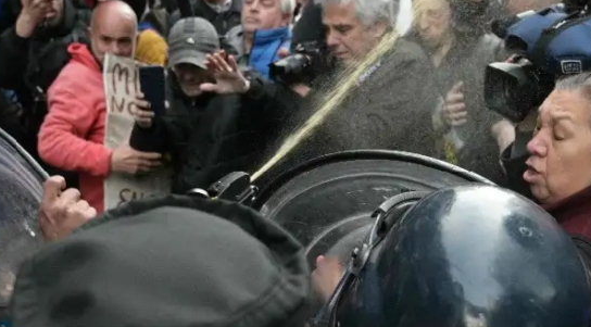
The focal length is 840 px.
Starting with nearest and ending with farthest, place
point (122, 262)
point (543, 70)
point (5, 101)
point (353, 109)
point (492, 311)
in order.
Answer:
point (122, 262), point (492, 311), point (543, 70), point (353, 109), point (5, 101)

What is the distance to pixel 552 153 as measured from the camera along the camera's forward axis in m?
2.17

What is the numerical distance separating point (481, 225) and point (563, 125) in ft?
3.20

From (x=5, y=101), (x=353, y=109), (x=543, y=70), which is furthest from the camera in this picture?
(x=5, y=101)

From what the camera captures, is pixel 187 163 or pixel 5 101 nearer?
pixel 187 163

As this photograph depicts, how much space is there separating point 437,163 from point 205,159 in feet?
5.97

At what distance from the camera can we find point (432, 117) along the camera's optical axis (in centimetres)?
315

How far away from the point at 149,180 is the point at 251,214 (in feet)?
8.83

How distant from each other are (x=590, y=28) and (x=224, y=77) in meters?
1.44

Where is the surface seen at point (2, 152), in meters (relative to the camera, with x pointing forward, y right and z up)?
(2.14, -0.76, 0.03)

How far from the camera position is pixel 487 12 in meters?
3.83

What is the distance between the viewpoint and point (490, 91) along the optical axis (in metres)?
2.67

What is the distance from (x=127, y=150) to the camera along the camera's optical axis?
3577mm

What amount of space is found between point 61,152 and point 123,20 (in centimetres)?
67

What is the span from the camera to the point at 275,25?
426 cm

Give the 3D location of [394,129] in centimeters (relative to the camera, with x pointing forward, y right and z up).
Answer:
(298, 35, 12)

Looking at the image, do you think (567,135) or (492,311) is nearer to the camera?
(492,311)

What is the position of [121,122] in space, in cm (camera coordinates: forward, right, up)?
(367, -77, 18)

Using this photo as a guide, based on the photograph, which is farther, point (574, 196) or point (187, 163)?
point (187, 163)

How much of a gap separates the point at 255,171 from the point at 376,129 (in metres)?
0.49

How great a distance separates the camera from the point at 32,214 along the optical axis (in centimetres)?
213

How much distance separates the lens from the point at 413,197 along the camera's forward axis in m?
1.55

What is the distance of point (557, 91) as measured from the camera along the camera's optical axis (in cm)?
224
